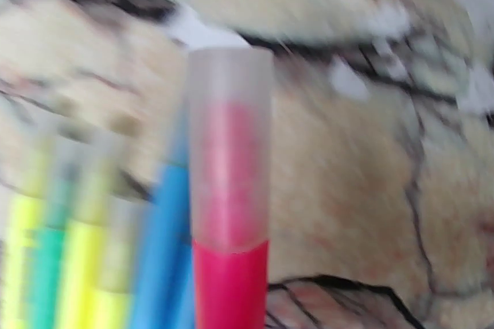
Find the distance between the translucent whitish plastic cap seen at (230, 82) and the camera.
Looks like 2.4 in.

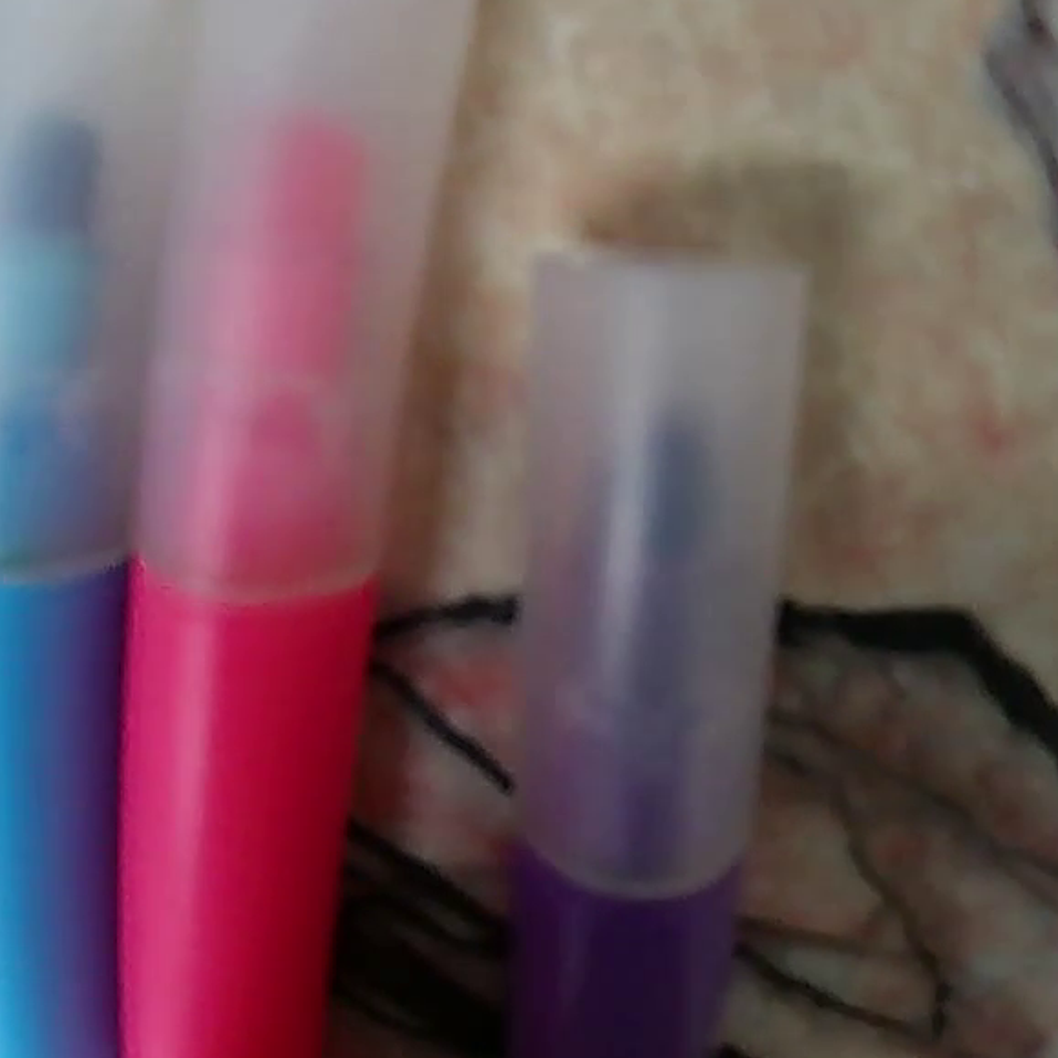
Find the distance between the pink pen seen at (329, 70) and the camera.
Looks like 2.5 in.

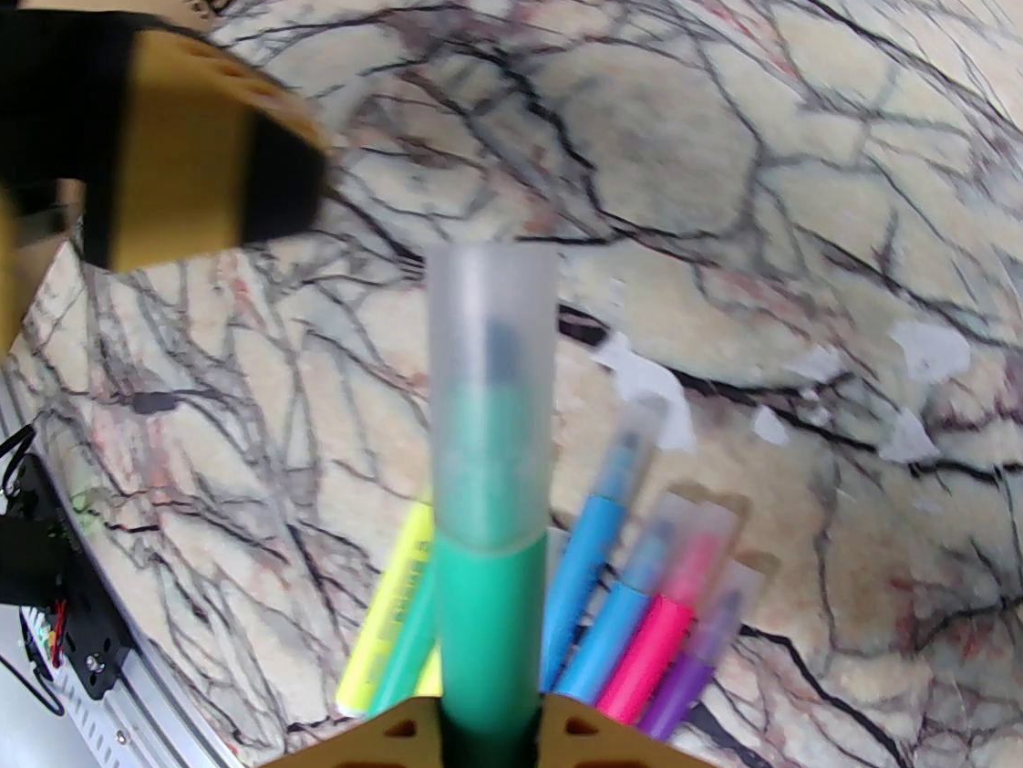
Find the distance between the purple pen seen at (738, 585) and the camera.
Looks like 7.5 in.

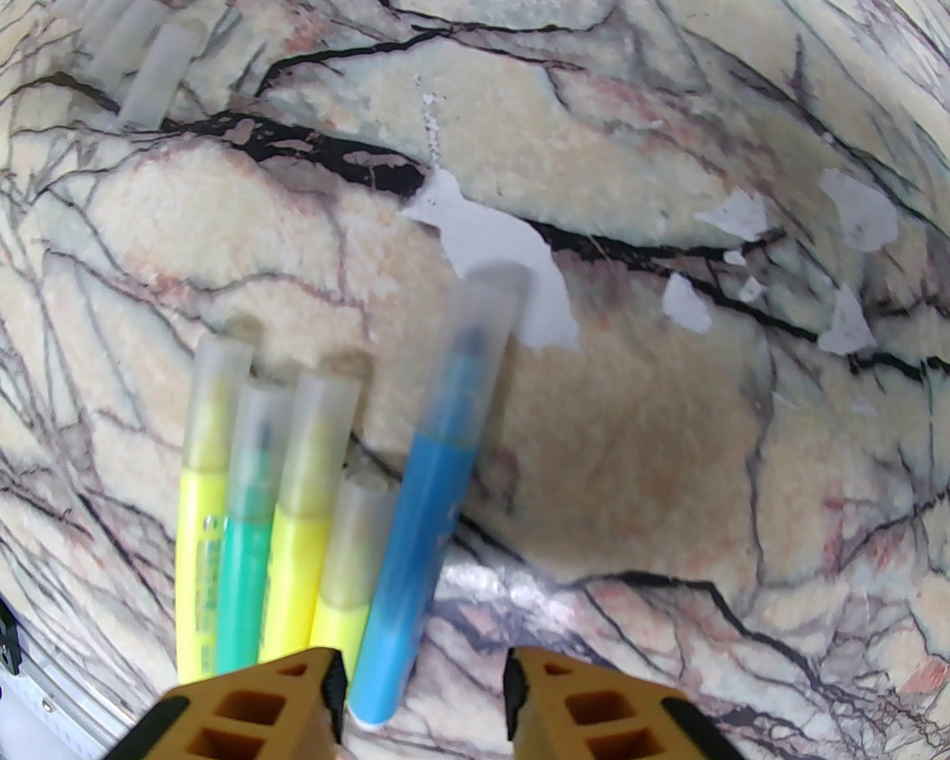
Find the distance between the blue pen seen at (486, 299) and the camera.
Looks like 4.6 in.

